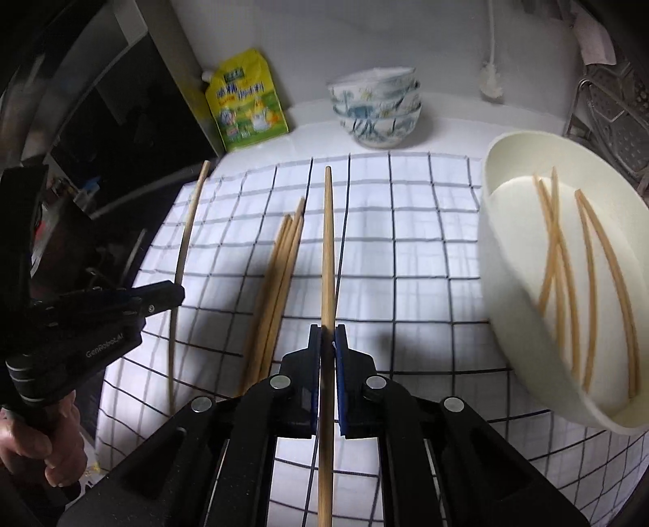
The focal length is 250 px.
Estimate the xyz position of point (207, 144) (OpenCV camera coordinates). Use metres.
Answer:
(-0.207, -0.230, 0.355)

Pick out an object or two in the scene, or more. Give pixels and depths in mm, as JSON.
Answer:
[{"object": "checked cloth", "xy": [405, 251], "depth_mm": 213}, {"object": "cream bowl", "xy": [499, 283], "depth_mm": 123}]

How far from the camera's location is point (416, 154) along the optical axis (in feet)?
0.828

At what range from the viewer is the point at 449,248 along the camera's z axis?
8.06 inches

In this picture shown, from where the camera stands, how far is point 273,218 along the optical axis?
0.268 m

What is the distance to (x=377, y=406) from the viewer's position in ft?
0.237

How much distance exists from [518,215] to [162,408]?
389mm

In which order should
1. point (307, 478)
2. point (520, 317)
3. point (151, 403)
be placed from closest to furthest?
point (520, 317), point (307, 478), point (151, 403)

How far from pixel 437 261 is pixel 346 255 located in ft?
0.269

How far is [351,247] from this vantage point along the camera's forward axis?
0.746 feet

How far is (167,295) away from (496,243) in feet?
0.708

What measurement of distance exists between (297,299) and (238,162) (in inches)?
11.42

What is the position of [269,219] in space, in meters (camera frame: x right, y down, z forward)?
(-0.063, -0.063, 0.269)

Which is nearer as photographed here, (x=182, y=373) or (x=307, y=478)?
(x=307, y=478)

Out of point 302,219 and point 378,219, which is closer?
point 378,219

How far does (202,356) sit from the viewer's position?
204 millimetres

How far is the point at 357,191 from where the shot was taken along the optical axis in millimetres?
259

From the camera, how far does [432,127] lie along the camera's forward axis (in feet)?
1.033
